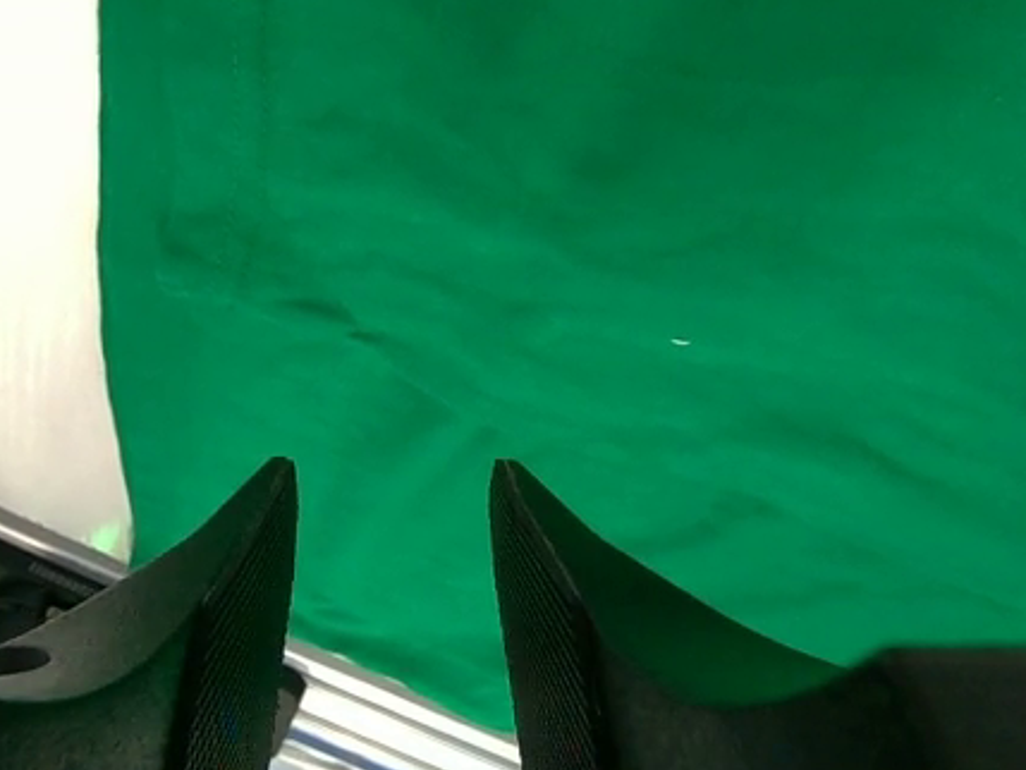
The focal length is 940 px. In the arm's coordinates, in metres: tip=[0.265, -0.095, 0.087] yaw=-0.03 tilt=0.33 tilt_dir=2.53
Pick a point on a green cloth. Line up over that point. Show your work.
Green cloth: pixel (687, 151)
Spot straight below the gripper: (483, 247)
Gap right in the image ≈ 0.037 m
Gap up in the image ≈ 0.029 m
Image right, in the arm's axes = (cos(yaw), sin(yaw)) = (cos(-0.03), sin(-0.03)) = (1.000, -0.030)
Image up, in the arm's axes = (-sin(yaw), cos(yaw)) = (0.030, 1.000)
Move = gap right × image right + gap up × image up = 0.037 × (1.000, -0.030) + 0.029 × (0.030, 1.000) = (0.038, 0.028) m
New position = tip + move = (0.265, -0.095) + (0.038, 0.028) = (0.303, -0.067) m
Distance to move = √(0.038² + 0.028²) = 0.047 m
Lined up to begin with (within 0.02 m)? 0.047 ≥ 0.02, so no
